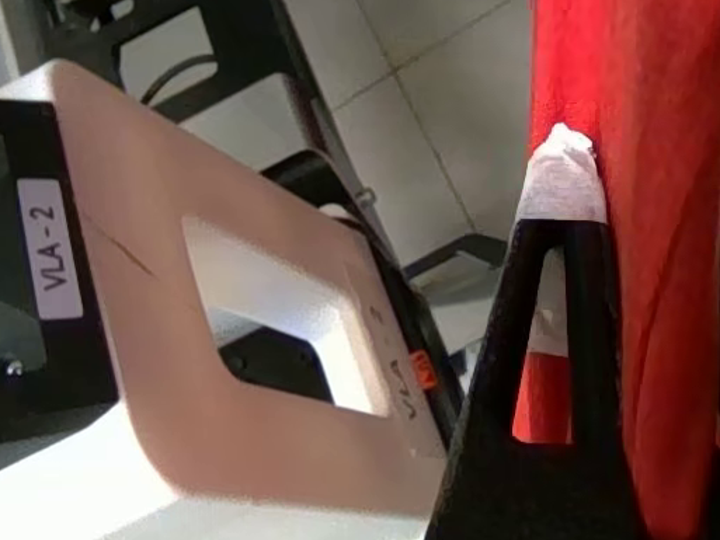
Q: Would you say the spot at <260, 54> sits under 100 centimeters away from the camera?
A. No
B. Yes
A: B. Yes
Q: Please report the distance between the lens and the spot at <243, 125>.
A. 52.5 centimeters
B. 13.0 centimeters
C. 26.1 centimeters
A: A. 52.5 centimeters
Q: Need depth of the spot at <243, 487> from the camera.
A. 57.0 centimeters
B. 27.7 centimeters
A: B. 27.7 centimeters
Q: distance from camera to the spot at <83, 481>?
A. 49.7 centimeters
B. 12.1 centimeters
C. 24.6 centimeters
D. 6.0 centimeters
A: C. 24.6 centimeters
